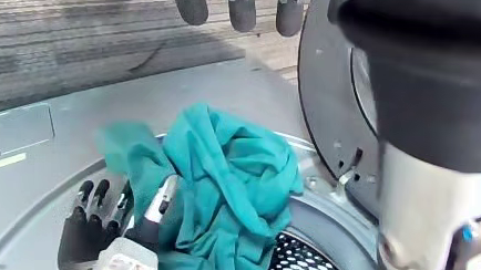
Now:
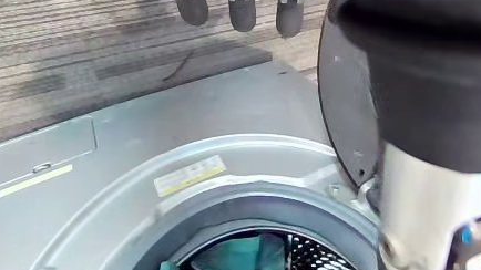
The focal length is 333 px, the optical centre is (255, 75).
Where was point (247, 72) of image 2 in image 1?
[221, 67]
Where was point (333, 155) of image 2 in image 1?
[310, 149]
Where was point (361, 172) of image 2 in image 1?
[341, 163]
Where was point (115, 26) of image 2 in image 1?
[82, 6]
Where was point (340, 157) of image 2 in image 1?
[319, 151]
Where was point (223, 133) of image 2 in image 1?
hidden
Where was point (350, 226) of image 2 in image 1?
[329, 218]
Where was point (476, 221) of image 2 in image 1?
on the gripper
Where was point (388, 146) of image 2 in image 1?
on the gripper
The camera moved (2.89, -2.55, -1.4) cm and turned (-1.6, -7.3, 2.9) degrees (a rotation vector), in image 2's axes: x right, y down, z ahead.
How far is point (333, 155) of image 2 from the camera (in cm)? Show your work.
Same point in image 1: (310, 149)
Lens distortion: small
Corrected for the turn = (310, 149) rotated by (1.6, 7.3, -2.9) degrees = (358, 137)
Disparity in x = 358 - 333 = 25 px
Pixels from centre = 358 - 255 = 103 px
Depth = (focal length * move right - pixels from centre * move ahead) / disparity = (333 * 2.89 - 103 * (-1.4)) / 25 = (962.37 - (-144.2)) / 25 = 1106.57 / 25 = 44.3 cm
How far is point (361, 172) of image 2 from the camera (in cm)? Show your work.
Same point in image 1: (341, 163)
Lens distortion: small
Corrected for the turn = (341, 163) rotated by (1.6, 7.3, -2.9) degrees = (392, 151)
Disparity in x = 392 - 361 = 31 px
Pixels from centre = 392 - 255 = 137 px
Depth = (focal length * move right - pixels from centre * move ahead) / disparity = (333 * 2.89 - 137 * (-1.4)) / 31 = (962.37 - (-191.8)) / 31 = 1154.17 / 31 = 37.2 cm
